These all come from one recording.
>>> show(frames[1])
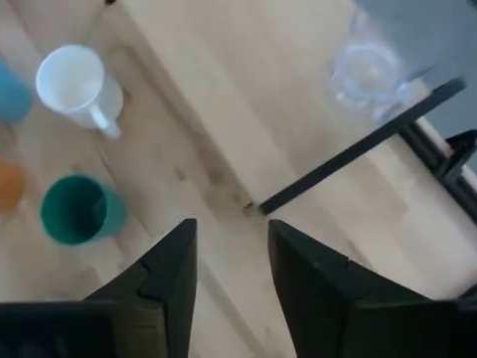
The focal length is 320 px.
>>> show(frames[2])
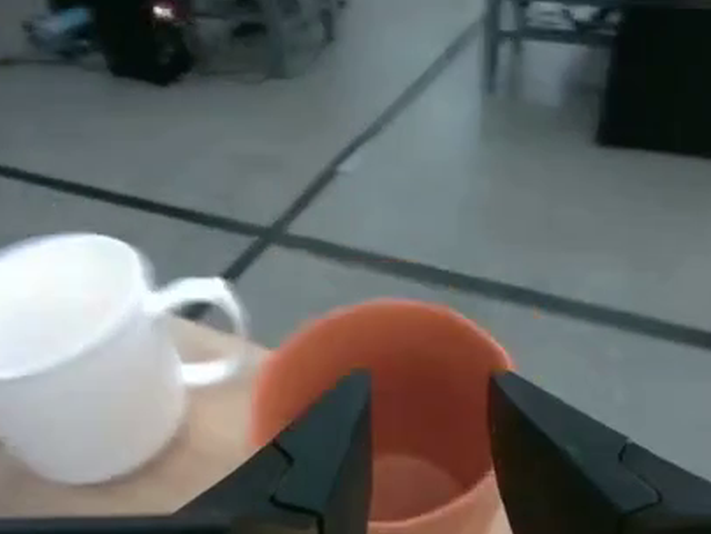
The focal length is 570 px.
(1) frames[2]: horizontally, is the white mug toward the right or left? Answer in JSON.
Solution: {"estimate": "left"}
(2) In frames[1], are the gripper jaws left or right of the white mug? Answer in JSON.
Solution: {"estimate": "right"}
